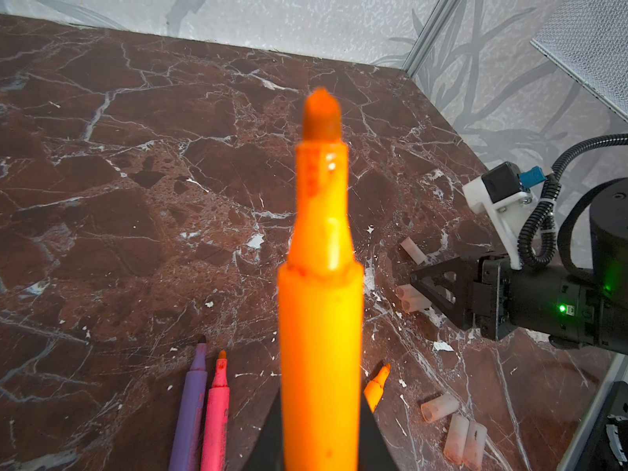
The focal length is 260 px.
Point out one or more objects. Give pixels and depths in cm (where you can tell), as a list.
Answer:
- purple pen (191, 407)
- orange pen (320, 326)
- red-pink pen (218, 407): 8.4 cm

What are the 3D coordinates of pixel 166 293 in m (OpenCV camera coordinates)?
(-0.129, 0.048, 0.237)

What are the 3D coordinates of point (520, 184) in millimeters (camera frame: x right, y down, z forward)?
(188, -44, 234)

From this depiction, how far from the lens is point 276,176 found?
351 millimetres

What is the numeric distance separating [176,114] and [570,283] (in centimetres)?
44.7

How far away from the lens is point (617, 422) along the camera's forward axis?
307 millimetres

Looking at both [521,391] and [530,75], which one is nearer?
[521,391]

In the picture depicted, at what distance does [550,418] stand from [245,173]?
45.9cm

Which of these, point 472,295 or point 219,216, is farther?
point 219,216

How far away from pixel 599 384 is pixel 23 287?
0.660 meters

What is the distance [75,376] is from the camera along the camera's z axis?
191 millimetres

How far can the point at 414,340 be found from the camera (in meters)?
0.296

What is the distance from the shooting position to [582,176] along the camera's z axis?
51.2cm

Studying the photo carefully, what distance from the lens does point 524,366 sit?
330 mm

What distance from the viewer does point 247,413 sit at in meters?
0.212

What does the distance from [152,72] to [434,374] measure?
1.663 feet

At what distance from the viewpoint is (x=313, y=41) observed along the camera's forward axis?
1.898ft

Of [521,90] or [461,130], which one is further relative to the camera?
[461,130]
